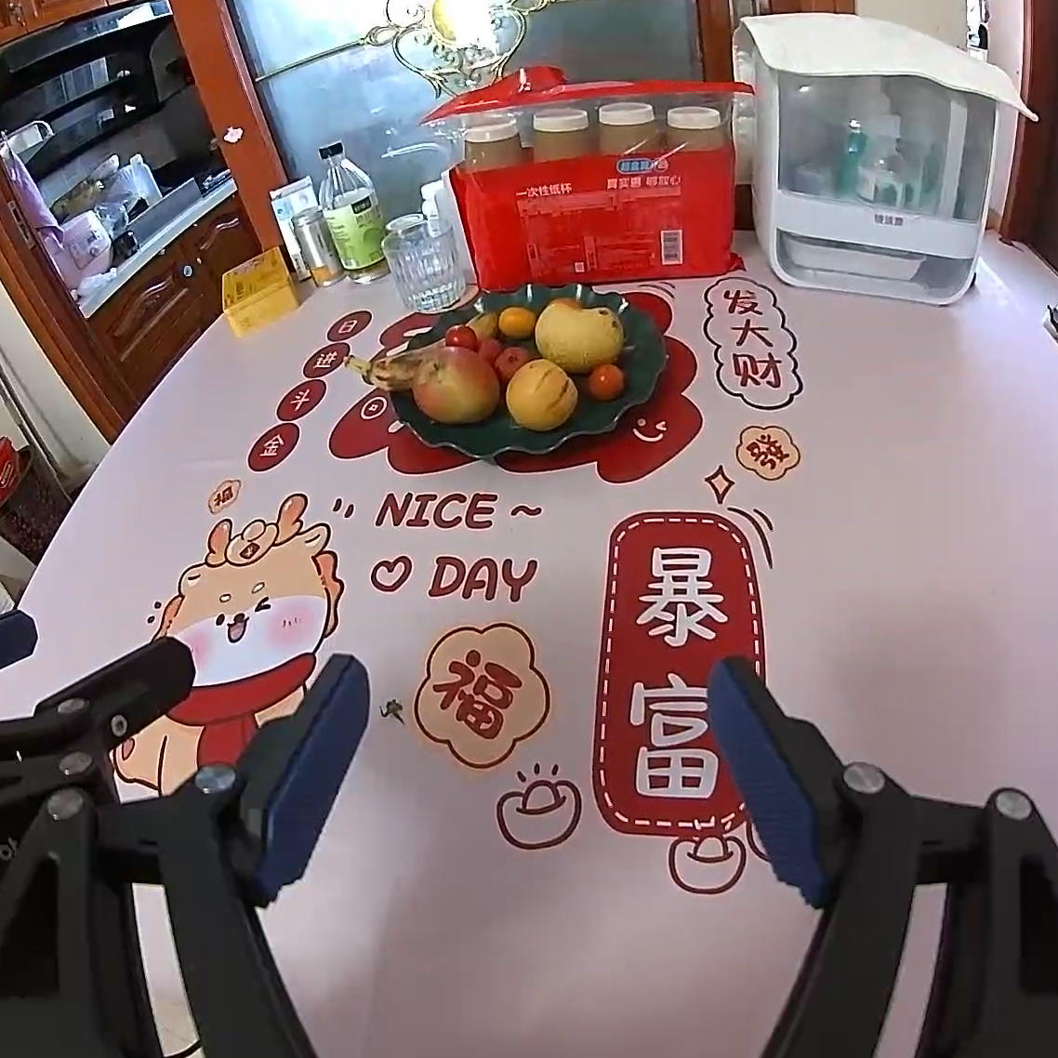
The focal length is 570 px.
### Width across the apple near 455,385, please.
6.8 centimeters

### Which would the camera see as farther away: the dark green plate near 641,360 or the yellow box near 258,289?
the yellow box

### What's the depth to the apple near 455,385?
41.7 centimeters

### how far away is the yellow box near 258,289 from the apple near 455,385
44.1 centimeters

